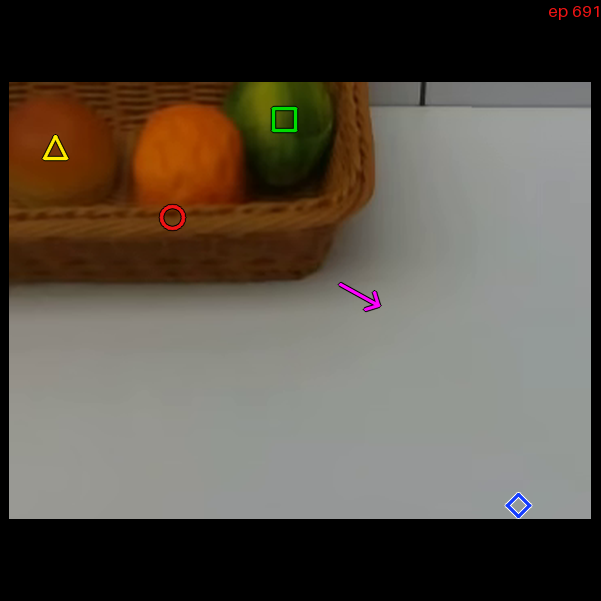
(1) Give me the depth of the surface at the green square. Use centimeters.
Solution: It's roughly 55 centimeters from the lens.
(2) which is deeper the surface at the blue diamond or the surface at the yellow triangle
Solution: the surface at the yellow triangle
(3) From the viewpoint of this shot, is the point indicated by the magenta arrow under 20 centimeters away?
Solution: no
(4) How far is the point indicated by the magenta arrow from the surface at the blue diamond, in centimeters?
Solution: I get 15 centimeters.
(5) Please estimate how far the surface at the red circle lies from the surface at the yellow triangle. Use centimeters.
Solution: Just about 10 centimeters.
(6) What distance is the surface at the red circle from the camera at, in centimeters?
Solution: Estimated at 49 centimeters.
